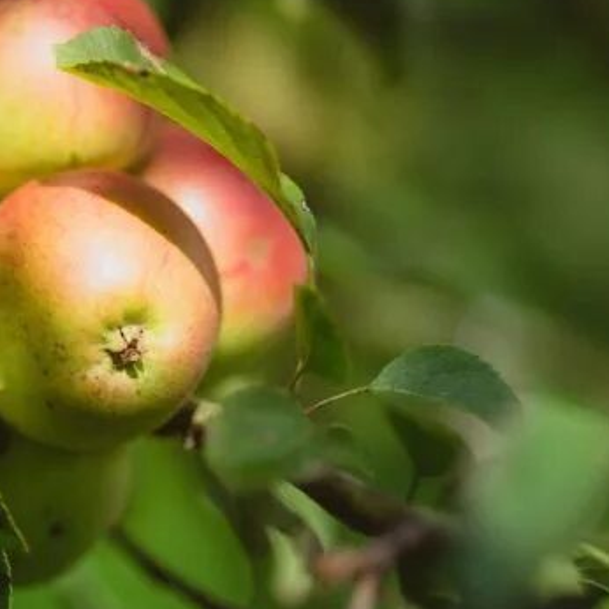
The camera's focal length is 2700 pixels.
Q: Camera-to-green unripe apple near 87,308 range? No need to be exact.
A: About 23 in from the camera.
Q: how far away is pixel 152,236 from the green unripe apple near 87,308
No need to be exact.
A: Straight line: 1 in.
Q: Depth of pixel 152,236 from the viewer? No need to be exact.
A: It's 23 in away.
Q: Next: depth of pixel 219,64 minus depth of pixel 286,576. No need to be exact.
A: 5 in more distance.
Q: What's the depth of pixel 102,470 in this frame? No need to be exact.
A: 25 in from the camera.
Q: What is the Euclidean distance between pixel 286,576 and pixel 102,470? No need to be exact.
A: 5 in or so.
